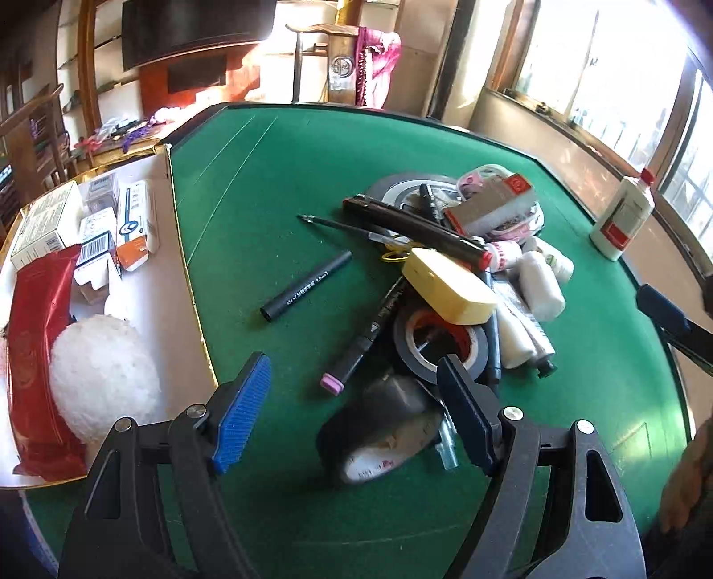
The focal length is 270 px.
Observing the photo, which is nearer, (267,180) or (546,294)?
(546,294)

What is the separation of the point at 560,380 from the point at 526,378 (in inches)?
1.65

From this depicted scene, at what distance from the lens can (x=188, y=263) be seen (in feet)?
0.634

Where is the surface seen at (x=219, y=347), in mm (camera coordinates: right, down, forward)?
(-84, 35, 157)

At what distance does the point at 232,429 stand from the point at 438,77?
2094mm

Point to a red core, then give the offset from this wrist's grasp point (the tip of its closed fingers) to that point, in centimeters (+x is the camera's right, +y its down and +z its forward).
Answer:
(439, 343), offset (5.7, 0.0, 4.3)

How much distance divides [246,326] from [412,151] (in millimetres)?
377

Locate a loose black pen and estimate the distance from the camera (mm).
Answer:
[308, 285], 187 mm

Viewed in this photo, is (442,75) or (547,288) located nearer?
(547,288)

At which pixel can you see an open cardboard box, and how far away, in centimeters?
(178, 250), 19.2 centimeters

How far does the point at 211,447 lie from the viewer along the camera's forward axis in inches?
2.39

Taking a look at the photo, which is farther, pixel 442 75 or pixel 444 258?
pixel 442 75

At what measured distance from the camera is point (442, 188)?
0.326 metres

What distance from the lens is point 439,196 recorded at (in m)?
0.307

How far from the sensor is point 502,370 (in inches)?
6.84

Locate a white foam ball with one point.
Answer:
[103,374]

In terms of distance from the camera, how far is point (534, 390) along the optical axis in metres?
0.166

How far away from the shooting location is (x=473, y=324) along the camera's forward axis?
15.4 centimetres

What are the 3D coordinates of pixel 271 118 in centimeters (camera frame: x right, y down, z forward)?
(-15.7, -33.2, 43.5)

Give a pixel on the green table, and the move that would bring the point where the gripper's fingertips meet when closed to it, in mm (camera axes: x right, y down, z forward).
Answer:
(276, 178), offset (-87, -163, 156)

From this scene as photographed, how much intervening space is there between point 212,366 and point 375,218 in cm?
17.7

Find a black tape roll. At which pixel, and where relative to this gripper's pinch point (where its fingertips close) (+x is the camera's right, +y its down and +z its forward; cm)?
(379, 432), offset (1.0, 1.9, -3.6)

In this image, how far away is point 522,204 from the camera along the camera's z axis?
0.211 m
